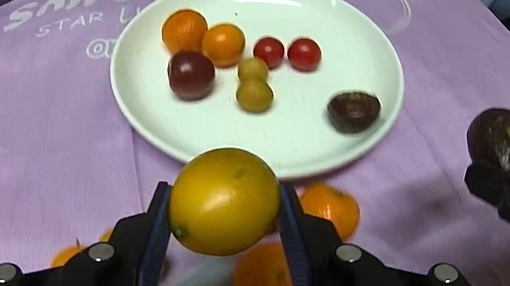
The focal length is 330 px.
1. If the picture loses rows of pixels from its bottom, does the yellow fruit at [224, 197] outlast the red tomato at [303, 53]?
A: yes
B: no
B
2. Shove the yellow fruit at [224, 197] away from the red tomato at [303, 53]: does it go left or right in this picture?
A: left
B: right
A
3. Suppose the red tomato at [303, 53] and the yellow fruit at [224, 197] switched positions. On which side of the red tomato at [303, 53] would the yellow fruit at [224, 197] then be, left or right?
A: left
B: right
B
